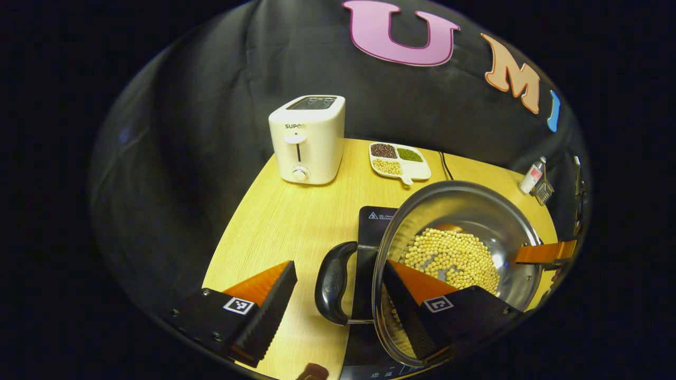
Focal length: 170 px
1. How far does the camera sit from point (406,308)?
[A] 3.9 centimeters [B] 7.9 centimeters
[B] 7.9 centimeters
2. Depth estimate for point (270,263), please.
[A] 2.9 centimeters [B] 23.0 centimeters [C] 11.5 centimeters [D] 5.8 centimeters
[B] 23.0 centimeters
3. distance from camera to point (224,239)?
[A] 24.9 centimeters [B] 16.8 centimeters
[A] 24.9 centimeters
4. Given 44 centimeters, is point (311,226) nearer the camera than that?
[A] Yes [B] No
[A] Yes
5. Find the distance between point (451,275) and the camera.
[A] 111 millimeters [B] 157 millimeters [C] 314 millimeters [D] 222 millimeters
[B] 157 millimeters
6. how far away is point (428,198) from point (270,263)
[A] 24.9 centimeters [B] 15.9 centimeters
[A] 24.9 centimeters
